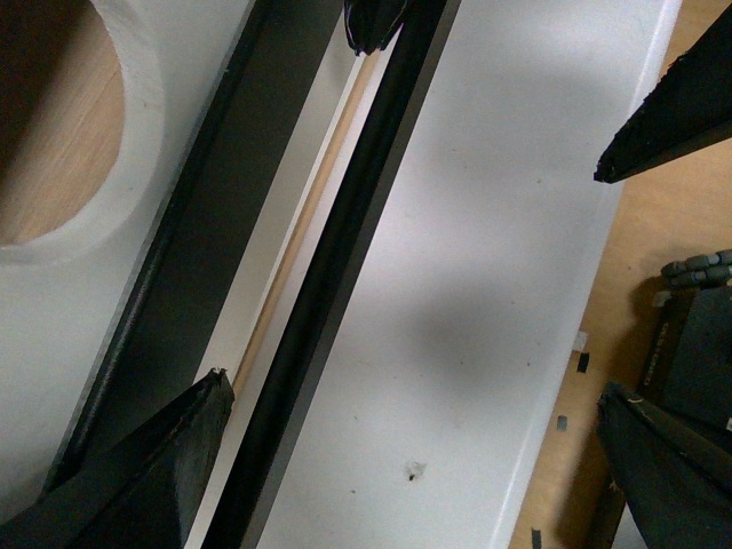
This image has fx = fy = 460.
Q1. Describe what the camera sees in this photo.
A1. Large white and black panels and strips run diagonally across the view, with a thin tan rod lying in a pale channel between them. Dark, rough-edged gripper parts reach in from the edges. A brown surface with small dark marks shows on the right.

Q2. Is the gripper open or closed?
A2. The gripper is open.

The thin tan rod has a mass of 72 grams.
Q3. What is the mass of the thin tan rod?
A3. 72 grams

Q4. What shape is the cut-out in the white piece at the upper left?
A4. Round

Q5. i need the depth for the point near (344, 253)
A5. 9.3 cm

